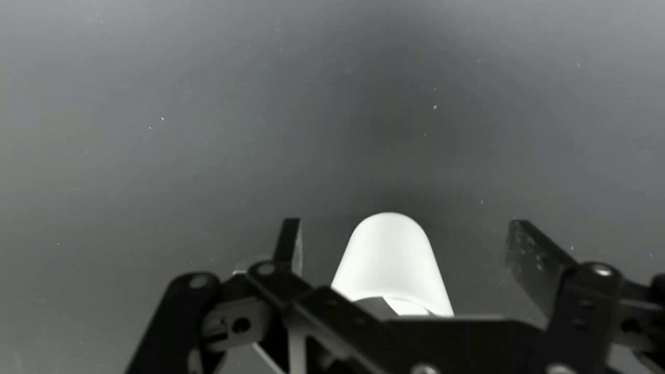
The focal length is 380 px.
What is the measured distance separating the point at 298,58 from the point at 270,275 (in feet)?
0.715

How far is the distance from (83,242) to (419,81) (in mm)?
361

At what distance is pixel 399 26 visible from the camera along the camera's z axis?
0.274m

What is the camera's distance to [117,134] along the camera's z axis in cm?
34.0

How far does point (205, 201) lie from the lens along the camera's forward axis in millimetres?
347

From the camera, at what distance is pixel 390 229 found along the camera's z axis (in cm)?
28.8

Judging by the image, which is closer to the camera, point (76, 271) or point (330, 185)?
point (330, 185)

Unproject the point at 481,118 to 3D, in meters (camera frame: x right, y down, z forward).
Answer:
(0.111, -0.053, 0.288)

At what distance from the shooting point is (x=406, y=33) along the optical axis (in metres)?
0.275

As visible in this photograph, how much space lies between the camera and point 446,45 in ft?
0.899

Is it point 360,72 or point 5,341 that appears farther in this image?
point 5,341

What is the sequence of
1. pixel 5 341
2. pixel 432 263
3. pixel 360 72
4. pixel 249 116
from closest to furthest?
pixel 432 263 < pixel 360 72 < pixel 249 116 < pixel 5 341

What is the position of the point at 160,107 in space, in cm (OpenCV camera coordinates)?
(-14.8, -6.9, 32.4)

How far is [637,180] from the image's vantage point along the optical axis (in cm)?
28.6

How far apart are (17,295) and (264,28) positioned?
1.361 feet

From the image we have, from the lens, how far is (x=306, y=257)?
1.147 feet

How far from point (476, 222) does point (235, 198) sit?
0.208 m
